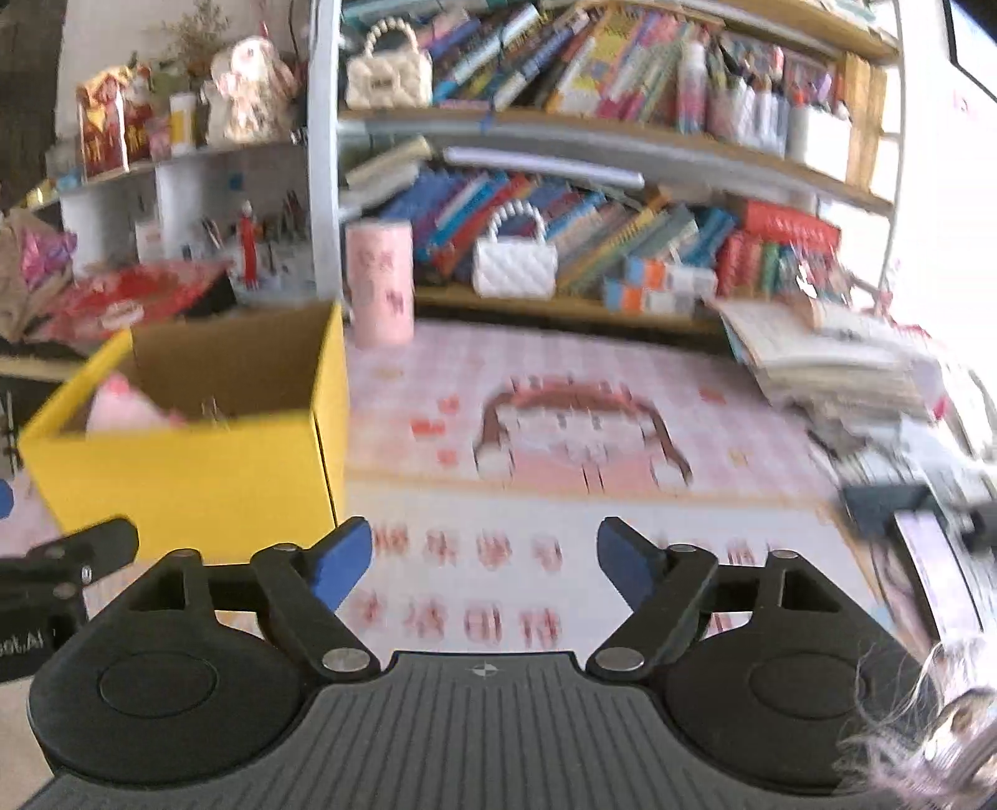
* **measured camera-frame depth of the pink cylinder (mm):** 546
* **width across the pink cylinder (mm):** 86
